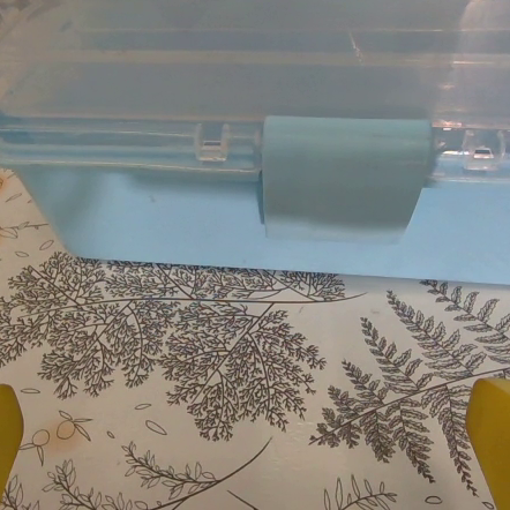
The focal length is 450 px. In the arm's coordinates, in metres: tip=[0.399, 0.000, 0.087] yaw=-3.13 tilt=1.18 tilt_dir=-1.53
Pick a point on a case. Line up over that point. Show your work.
Case: pixel (346, 114)
Going straight down, the gripper lands at: (258, 490)
Error right in the image ≈ 0.033 m
Error up in the image ≈ 0.078 m
Image right, in the arm's axes = (cos(yaw), sin(yaw)) = (cos(-3.13), sin(-3.13)) = (-1.000, -0.012)
Image up, in the arm's axes = (-sin(yaw), cos(yaw)) = (0.012, -1.000)
Move = error right × image right + error up × image up = 0.033 × (-1.000, -0.012) + 0.078 × (0.012, -1.000) = (-0.032, -0.078) m
Goal = tip + move = (0.399, 0.000) + (-0.032, -0.078) = (0.367, -0.078) m
Length of the move = √((-0.032)² + (-0.078)²) = 0.084 m
Already lined up (within 0.02 m)? 0.084 ≥ 0.02, so no
